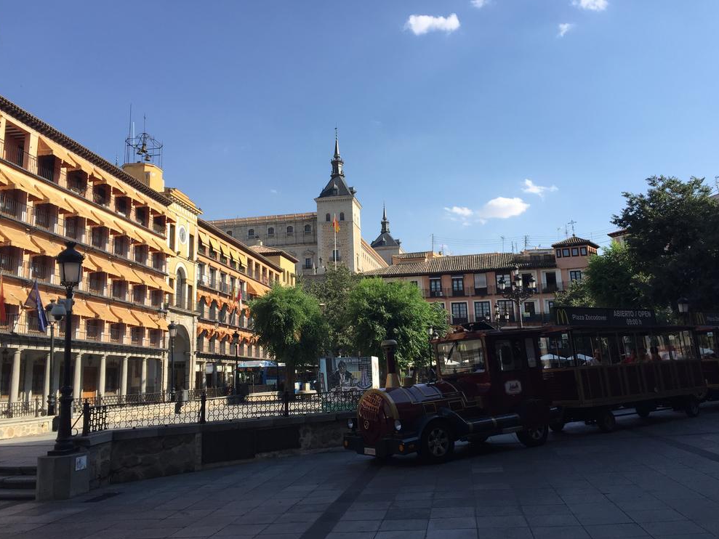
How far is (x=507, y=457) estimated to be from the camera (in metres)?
12.1

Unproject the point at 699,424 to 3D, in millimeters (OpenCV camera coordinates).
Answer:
(9632, 4395, 15681)

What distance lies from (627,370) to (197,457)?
1205cm

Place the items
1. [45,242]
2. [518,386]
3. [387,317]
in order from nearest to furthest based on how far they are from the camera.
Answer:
[518,386]
[45,242]
[387,317]

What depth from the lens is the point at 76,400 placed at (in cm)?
3006

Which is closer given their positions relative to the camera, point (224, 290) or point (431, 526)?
point (431, 526)

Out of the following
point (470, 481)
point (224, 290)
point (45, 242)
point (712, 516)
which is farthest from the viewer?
point (224, 290)

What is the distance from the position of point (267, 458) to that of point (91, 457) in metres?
4.32

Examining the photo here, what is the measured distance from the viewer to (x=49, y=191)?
3346cm

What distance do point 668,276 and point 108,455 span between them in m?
31.5

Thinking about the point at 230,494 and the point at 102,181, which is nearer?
the point at 230,494

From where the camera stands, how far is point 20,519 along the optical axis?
8.91 m

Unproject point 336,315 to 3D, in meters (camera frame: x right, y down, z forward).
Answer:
(-2.32, 4.61, 55.51)

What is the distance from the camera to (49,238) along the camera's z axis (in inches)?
1314

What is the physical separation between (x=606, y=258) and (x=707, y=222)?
498 inches

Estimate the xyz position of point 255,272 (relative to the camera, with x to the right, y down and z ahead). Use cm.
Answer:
(-1236, 40, 6622)

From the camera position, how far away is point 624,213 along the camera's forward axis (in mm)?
36391

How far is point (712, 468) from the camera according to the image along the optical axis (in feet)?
31.2

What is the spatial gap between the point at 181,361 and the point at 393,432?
40368mm

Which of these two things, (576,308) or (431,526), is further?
(576,308)

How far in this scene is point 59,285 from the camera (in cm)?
3389

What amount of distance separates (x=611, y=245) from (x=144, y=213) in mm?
38551

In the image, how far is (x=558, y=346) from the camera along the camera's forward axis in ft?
49.1
